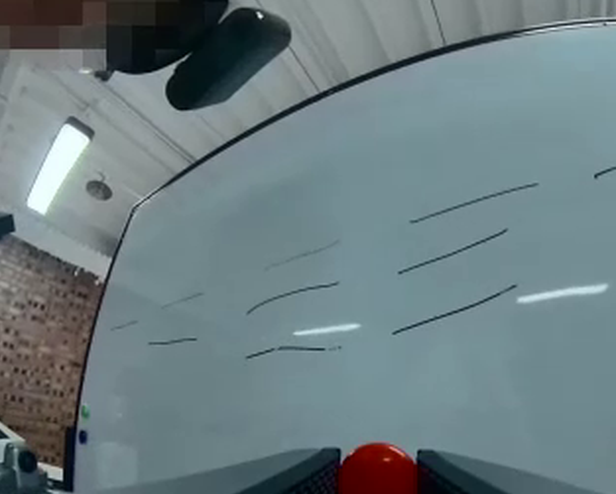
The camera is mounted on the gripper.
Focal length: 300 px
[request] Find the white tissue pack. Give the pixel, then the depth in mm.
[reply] I don't see the white tissue pack anywhere in the frame.
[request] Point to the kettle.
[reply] No kettle in view, so I can't say.
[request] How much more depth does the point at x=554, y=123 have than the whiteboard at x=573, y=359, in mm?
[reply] 118 millimetres
